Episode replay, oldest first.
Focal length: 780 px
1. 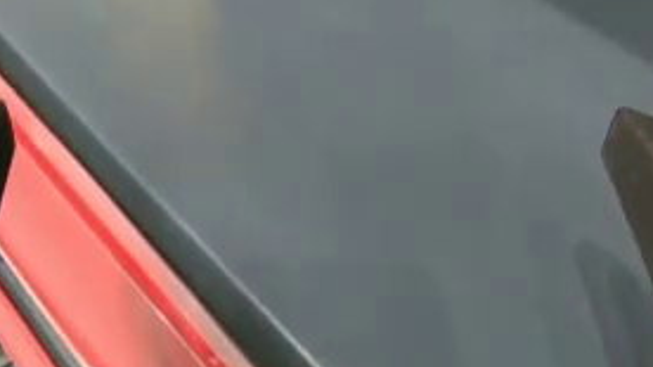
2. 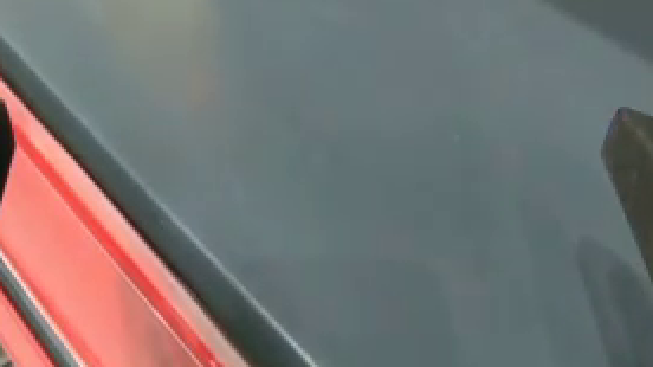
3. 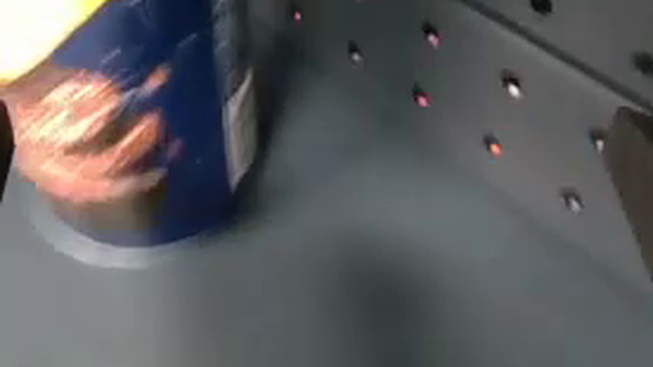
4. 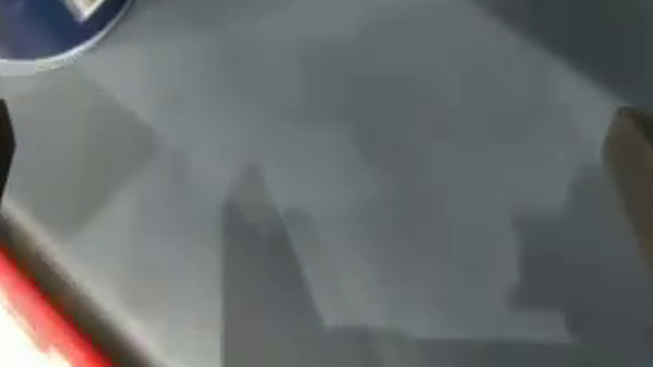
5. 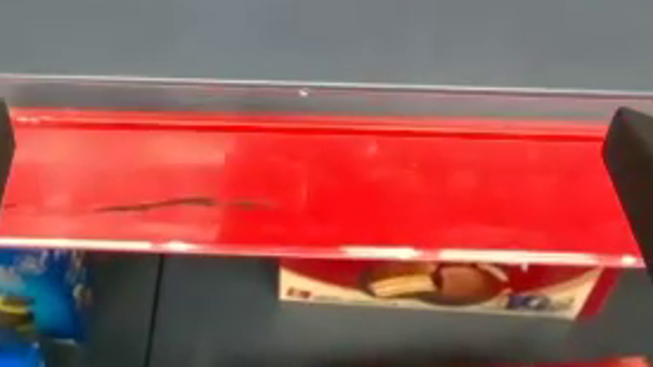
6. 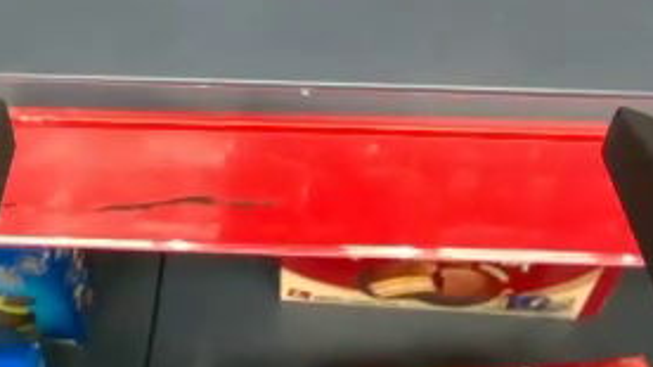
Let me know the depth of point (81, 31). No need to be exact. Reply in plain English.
The distance between the camera and point (81, 31) comes out to 216 millimeters.

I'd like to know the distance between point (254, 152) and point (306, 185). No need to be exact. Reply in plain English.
Straight-line distance, point (254, 152) to point (306, 185): 17 millimeters.

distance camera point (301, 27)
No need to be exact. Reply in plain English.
Point (301, 27) sits 222 millimeters from the camera.

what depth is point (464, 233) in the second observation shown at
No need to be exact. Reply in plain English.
The z-distance from the camera to point (464, 233) in the second observation shown is 198 millimeters.

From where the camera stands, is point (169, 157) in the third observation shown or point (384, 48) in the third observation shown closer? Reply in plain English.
Between point (169, 157) in the third observation shown and point (384, 48) in the third observation shown, the one more in the foreground is point (169, 157) in the third observation shown.

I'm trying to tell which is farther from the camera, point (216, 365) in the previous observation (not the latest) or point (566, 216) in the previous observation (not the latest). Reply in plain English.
Of point (216, 365) in the previous observation (not the latest) and point (566, 216) in the previous observation (not the latest), the camera is farther from point (216, 365) in the previous observation (not the latest).

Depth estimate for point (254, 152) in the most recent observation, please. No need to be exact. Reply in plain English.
The estimated depth of point (254, 152) in the most recent observation from the camera is 208 millimeters.

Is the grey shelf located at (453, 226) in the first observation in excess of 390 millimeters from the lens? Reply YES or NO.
NO.

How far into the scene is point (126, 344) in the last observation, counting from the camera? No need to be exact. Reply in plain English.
Point (126, 344) in the last observation has a depth from the camera of 602 millimeters.

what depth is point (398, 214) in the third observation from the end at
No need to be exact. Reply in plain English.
The camera depth at point (398, 214) in the third observation from the end is 218 millimeters.

